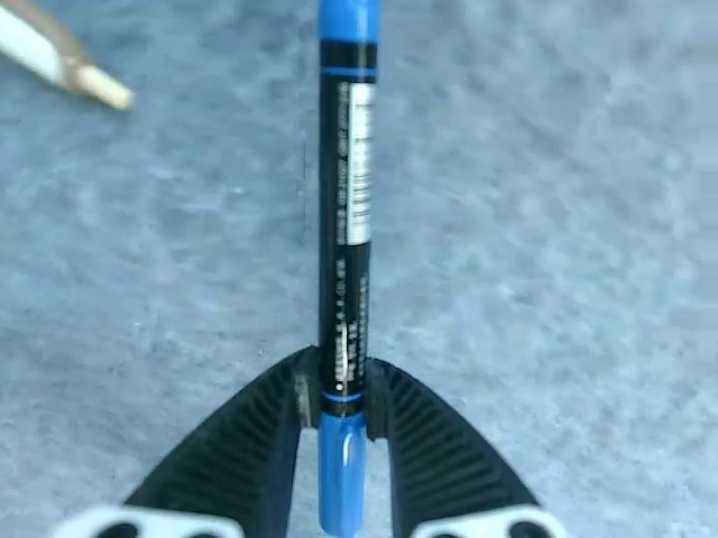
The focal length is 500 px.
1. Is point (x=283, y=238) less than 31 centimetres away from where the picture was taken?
Yes
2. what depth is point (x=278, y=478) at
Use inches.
3.5
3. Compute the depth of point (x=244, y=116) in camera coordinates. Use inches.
5.3
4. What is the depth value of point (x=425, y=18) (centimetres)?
12.5
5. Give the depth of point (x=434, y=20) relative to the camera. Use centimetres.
12.5
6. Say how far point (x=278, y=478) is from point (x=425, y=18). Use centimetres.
10.9
